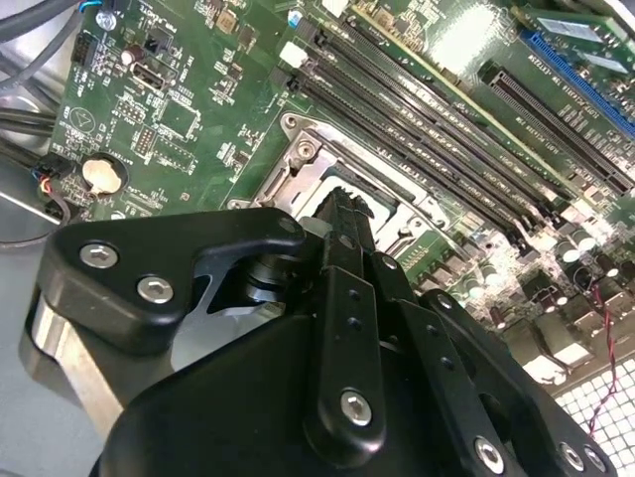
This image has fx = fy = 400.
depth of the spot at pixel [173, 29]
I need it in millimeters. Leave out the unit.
165
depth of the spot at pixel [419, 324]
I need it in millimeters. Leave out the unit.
93
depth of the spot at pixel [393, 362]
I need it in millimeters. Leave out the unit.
87
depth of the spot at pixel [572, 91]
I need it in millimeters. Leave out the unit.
168
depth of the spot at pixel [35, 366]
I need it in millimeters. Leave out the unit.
76
